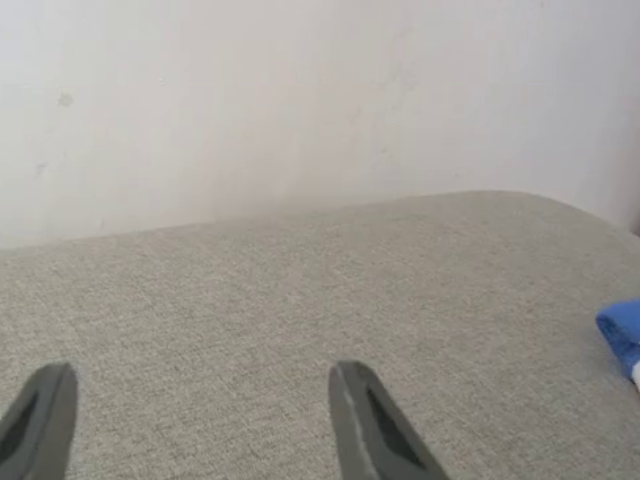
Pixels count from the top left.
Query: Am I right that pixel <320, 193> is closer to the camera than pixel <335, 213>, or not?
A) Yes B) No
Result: B
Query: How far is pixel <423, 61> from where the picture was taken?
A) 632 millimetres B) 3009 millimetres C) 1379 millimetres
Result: A
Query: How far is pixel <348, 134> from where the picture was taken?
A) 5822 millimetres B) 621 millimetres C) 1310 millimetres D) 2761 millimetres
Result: B
